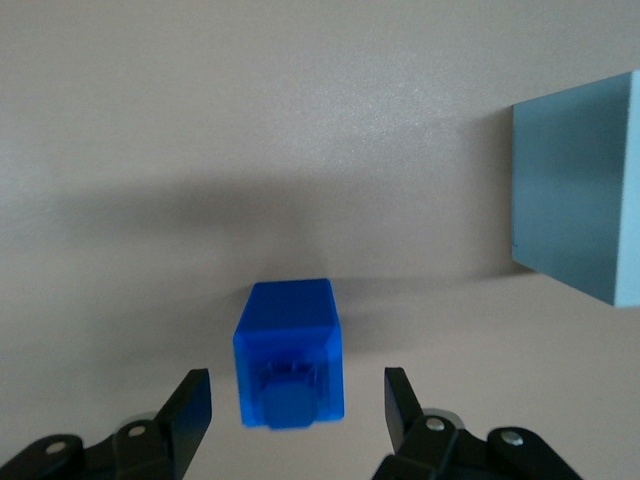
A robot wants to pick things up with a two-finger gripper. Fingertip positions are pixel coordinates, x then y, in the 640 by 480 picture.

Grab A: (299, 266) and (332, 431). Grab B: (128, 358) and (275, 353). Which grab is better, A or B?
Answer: A

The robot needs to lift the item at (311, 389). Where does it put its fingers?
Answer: [[217, 356], [362, 350]]

